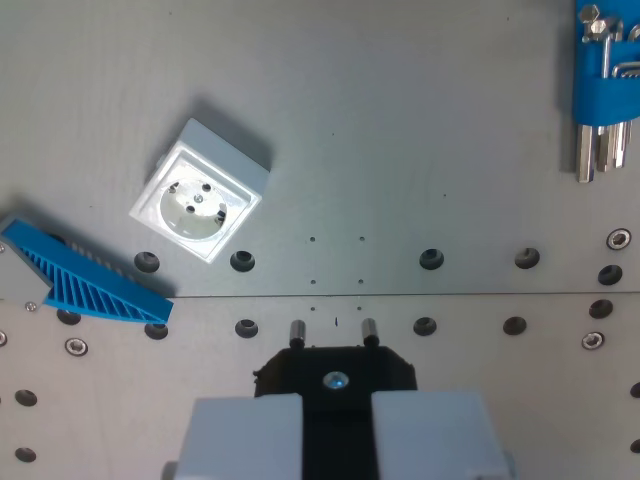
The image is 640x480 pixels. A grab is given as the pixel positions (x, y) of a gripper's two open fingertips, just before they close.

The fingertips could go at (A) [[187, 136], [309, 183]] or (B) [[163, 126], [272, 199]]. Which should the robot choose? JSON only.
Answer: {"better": "B", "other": "finger_hits_object"}

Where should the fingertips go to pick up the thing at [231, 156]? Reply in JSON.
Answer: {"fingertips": [[145, 152], [252, 223]]}

